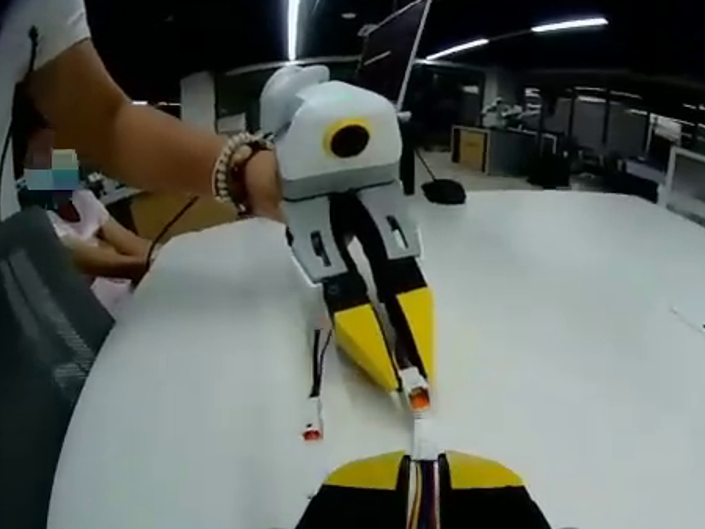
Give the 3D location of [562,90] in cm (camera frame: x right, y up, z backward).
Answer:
(305.8, 290.1, -390.4)

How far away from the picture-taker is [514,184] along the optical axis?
3.939 m

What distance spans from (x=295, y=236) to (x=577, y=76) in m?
5.654

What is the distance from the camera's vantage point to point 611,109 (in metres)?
3.378

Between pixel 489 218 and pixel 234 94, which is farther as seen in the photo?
pixel 234 94

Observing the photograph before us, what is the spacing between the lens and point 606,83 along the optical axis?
3312 mm

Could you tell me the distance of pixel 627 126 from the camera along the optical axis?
324.4 centimetres

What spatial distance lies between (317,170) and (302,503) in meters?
0.179

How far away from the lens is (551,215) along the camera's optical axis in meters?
0.493

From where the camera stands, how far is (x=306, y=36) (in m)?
5.099

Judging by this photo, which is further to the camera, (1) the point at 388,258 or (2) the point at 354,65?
(2) the point at 354,65

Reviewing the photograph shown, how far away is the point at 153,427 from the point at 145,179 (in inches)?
8.71

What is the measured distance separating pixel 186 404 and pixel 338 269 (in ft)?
0.461

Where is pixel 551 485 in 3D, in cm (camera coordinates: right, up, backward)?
(9.4, -10.8, -11.4)

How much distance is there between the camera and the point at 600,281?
11.17 inches

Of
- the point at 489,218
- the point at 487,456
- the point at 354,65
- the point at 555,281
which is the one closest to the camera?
the point at 487,456

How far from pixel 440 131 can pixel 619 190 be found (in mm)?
3107

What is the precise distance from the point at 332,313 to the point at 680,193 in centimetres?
231.6

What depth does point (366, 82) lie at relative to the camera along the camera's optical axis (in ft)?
2.247

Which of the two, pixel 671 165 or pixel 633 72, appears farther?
pixel 633 72

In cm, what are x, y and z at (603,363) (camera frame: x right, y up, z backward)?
(18.0, -6.8, -18.1)

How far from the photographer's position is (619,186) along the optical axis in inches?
119.65

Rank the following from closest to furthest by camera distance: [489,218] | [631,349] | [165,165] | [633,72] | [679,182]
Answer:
[631,349], [165,165], [489,218], [679,182], [633,72]
